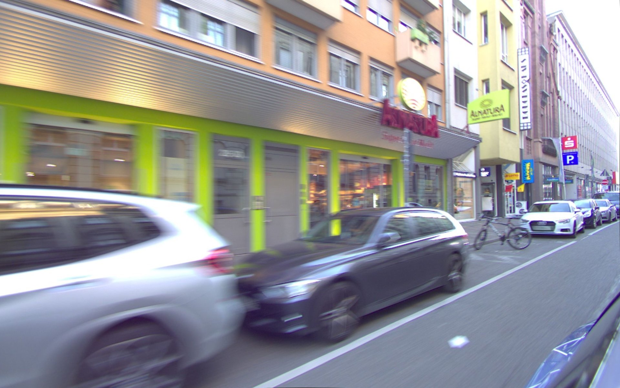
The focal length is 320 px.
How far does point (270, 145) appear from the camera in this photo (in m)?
8.88

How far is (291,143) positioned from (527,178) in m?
20.6

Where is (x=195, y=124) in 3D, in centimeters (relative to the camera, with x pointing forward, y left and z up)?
(746, 257, 147)

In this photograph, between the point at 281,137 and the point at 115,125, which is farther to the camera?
the point at 281,137

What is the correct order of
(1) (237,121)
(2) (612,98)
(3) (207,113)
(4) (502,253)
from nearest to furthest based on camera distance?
(3) (207,113), (1) (237,121), (4) (502,253), (2) (612,98)

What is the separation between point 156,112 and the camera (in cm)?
691

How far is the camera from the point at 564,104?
32466 millimetres

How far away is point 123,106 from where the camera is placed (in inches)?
256

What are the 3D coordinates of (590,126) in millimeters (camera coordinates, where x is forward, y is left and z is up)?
(42517, -37795, 8167)

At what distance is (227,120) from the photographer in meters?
7.99

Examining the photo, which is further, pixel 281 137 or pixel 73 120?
pixel 281 137

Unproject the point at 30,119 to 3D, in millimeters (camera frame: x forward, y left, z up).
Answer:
(5815, 4992, 1239)

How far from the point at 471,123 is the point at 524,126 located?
8.26m

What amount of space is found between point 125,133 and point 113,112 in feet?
1.89

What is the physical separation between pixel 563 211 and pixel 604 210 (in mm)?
9710

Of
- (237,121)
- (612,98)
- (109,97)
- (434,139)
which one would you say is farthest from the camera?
(612,98)

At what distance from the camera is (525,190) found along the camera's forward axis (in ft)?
75.4

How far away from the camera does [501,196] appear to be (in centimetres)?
2051

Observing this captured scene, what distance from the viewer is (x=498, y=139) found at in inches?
690

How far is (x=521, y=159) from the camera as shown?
2267cm

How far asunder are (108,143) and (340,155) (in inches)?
292

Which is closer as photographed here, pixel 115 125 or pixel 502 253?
pixel 115 125

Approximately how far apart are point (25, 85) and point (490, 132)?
19528 mm
